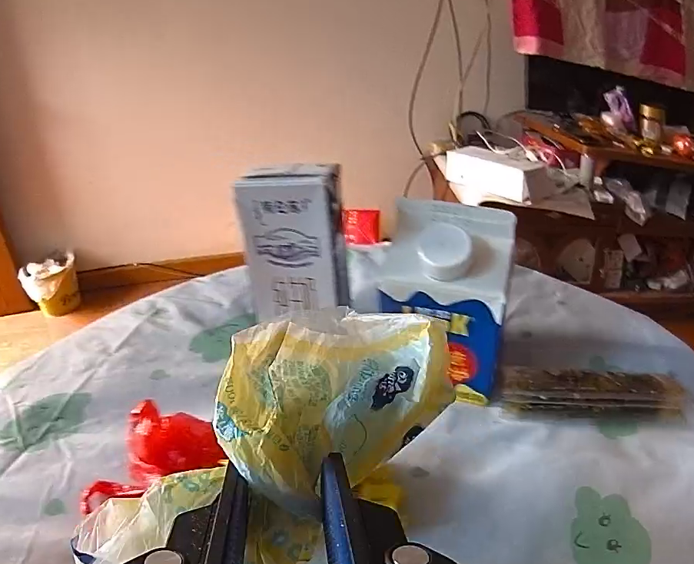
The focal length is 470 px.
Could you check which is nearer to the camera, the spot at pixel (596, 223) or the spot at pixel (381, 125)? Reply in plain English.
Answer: Comparing the spot at pixel (596, 223) and the spot at pixel (381, 125), the smaller distance from the camera belongs to the spot at pixel (596, 223).
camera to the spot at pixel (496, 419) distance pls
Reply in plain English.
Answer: The spot at pixel (496, 419) appears at a camera distance of 0.26 meters.
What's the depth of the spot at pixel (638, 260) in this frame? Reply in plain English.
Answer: Seen from the camera, the spot at pixel (638, 260) lies at a depth of 1.34 meters.
